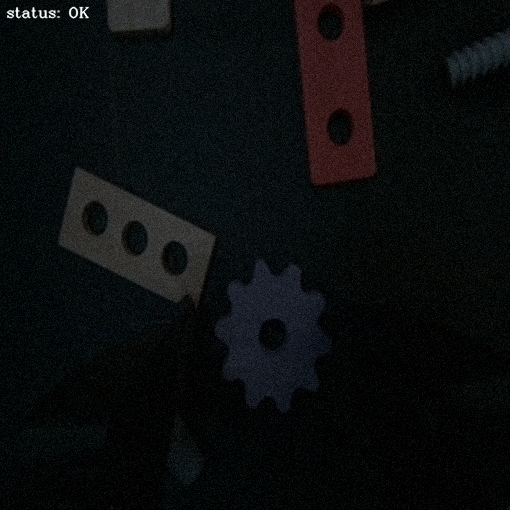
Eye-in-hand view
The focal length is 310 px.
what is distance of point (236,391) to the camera Approximately 0.126 m.
